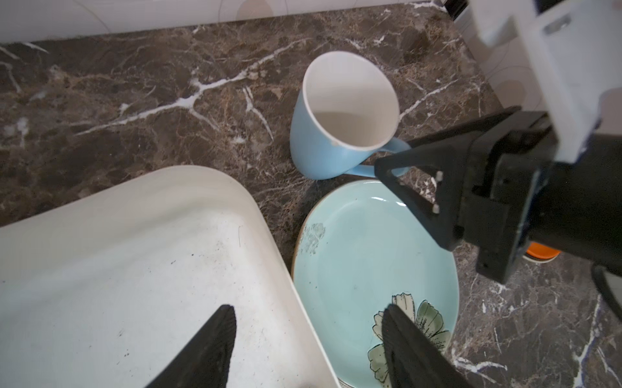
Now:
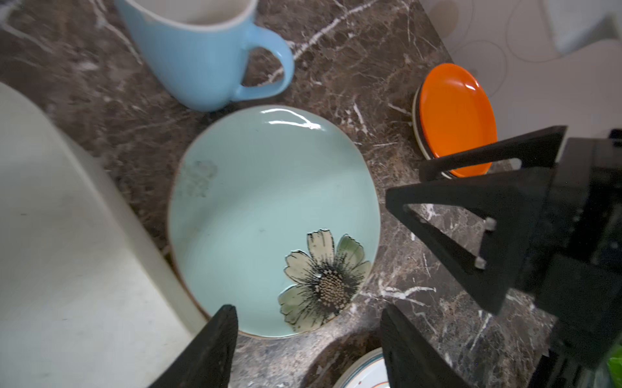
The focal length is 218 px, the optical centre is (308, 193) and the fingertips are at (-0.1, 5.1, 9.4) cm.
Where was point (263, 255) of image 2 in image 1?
[355, 311]
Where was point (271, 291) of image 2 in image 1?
[362, 346]
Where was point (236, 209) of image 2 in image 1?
[336, 266]
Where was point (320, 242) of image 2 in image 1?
[403, 304]
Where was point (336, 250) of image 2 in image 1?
[417, 314]
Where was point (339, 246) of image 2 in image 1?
[418, 311]
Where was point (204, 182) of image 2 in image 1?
[316, 241]
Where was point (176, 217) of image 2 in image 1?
[297, 270]
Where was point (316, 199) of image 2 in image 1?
[400, 264]
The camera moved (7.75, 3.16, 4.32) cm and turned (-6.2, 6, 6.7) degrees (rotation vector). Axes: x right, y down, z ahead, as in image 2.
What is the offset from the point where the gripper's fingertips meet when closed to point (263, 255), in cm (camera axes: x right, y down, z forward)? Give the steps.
Match in image 1: (355, 311)
Lens distortion: small
Corrected for the turn = (355, 311) rotated by (6.2, -6, -6.7) degrees = (341, 276)
Parallax in x = 341 − 263 = 78 px
Pixels from centre = 341 − 308 = 33 px
Depth = (focal length × move right − pixels from centre × move ahead) / parallax = (218 × 7.75 − 33 × 4.32) / 78 = (1689.5 − 142.56) / 78 = 1546.94 / 78 = 19.8 cm
Right of the camera ≈ -4.1 cm
Down from the camera ≈ 5.3 cm
Offset = (right, down, depth) − fingertips = (-4.1, 5.3, 19.8) − (-0.1, 5.1, 9.4) = (-4.0, 0.2, 10.4) cm
Between the fingers? no
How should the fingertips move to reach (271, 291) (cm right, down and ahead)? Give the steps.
Match in image 1: (362, 346)
Lens distortion: small
Corrected for the turn = (362, 346) rotated by (6.2, -6, -6.7) degrees = (350, 305)
Parallax in x = 350 − 271 = 79 px
Pixels from centre = 350 − 308 = 42 px
Depth = (focal length × move right − pixels from centre × move ahead) / parallax = (218 × 7.75 − 42 × 4.32) / 79 = (1689.5 − 181.44) / 79 = 1508.06 / 79 = 19.1 cm
Right of the camera ≈ -3.2 cm
Down from the camera ≈ 8.0 cm
Offset = (right, down, depth) − fingertips = (-3.2, 8.0, 19.1) − (-0.1, 5.1, 9.4) = (-3.1, 2.9, 9.7) cm
Between the fingers? no
